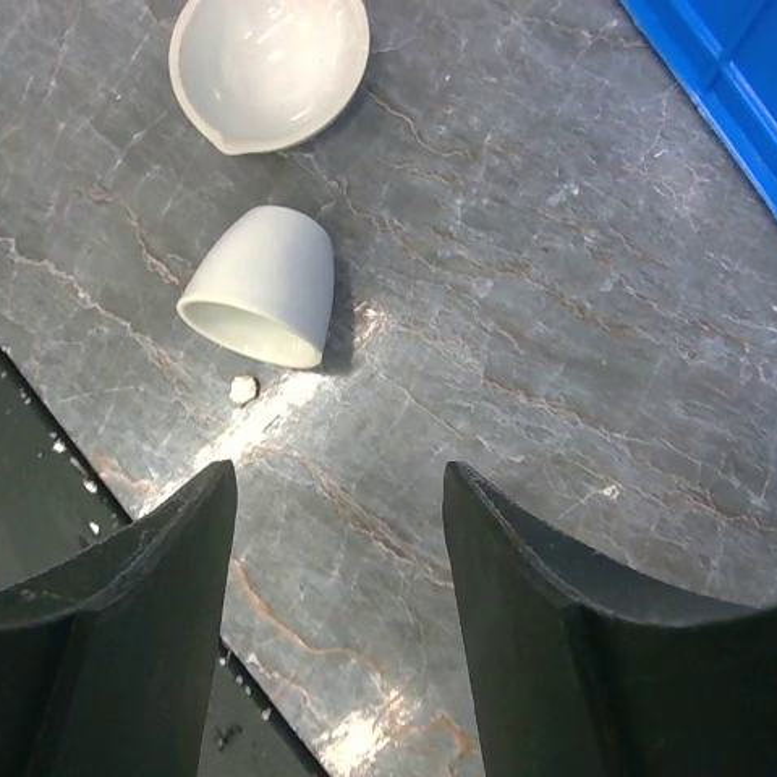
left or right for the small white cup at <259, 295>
Left.
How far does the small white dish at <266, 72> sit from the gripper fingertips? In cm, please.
About 14.1 cm.
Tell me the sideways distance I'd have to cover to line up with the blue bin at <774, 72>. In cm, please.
Right: 11.1 cm.
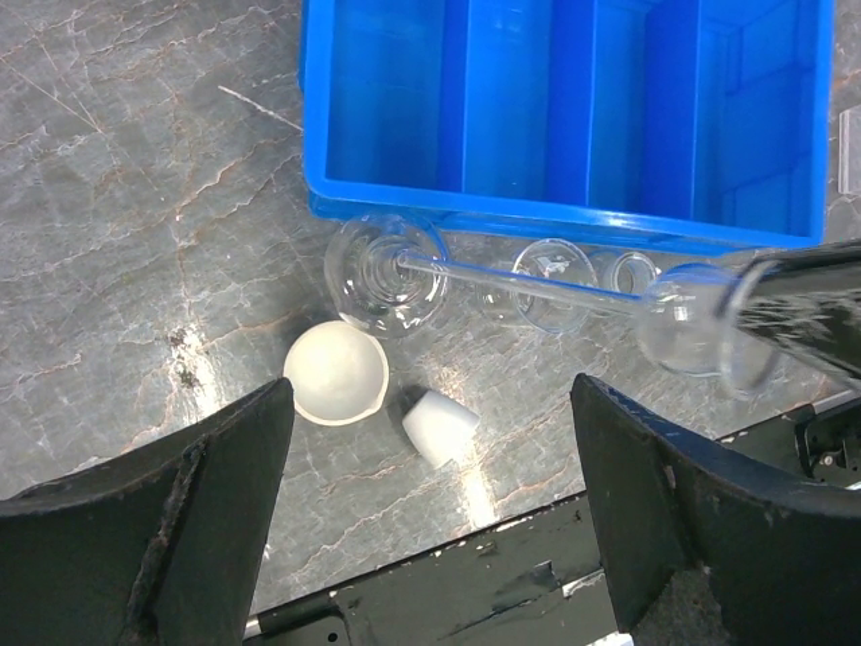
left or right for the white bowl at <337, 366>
Left.
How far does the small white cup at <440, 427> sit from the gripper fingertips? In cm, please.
About 19.0 cm.
